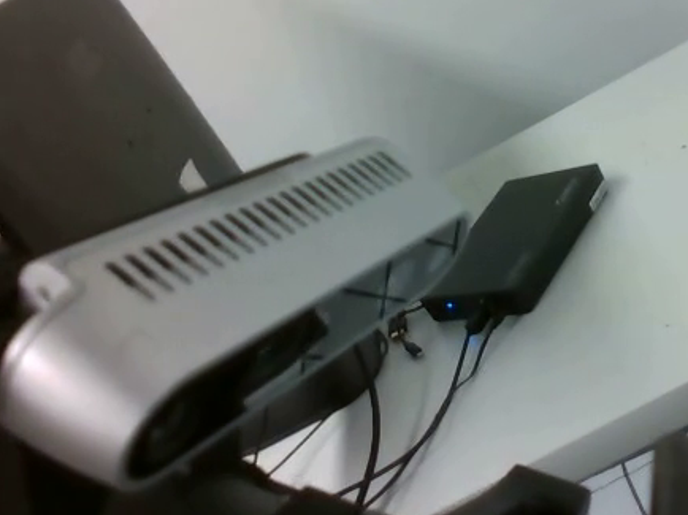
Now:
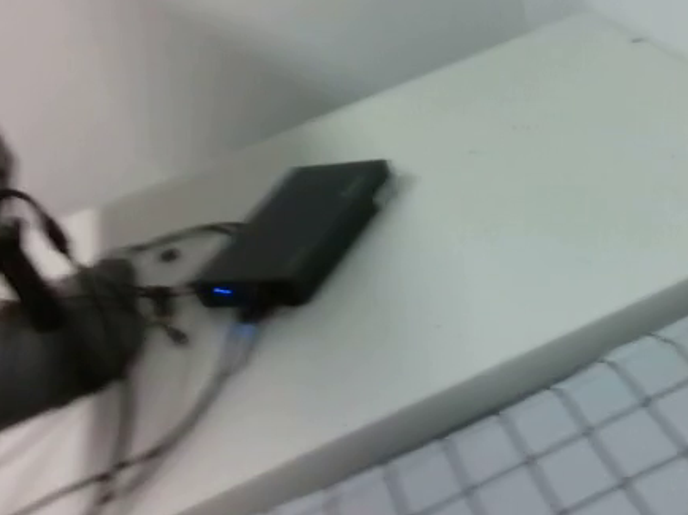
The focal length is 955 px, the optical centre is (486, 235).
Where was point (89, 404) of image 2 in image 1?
[341, 417]
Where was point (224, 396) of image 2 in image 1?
[461, 405]
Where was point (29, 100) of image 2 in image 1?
[267, 143]
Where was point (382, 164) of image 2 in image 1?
[594, 168]
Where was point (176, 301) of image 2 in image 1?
[409, 318]
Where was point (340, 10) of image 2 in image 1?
[538, 22]
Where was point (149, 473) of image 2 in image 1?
[401, 479]
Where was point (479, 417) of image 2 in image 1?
out of view
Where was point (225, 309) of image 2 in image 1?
[454, 322]
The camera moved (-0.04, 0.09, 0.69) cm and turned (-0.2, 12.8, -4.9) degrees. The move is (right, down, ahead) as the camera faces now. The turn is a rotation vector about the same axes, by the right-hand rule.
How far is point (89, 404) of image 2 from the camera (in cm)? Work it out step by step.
Match in image 1: (341, 417)
Lens distortion: small
Corrected for the turn = (341, 417) rotated by (0.2, -12.8, 4.9) degrees = (95, 402)
Parallax in x = 95 − 89 = 6 px, too small to triangulate
Depth ≈ 74.7 cm
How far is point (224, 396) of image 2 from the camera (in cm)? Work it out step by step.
Match in image 1: (461, 405)
Lens distortion: small
Corrected for the turn = (461, 405) rotated by (0.2, -12.8, 4.9) degrees = (228, 395)
Parallax in x = 228 − 224 = 4 px, too small to triangulate
Depth ≈ 71.0 cm
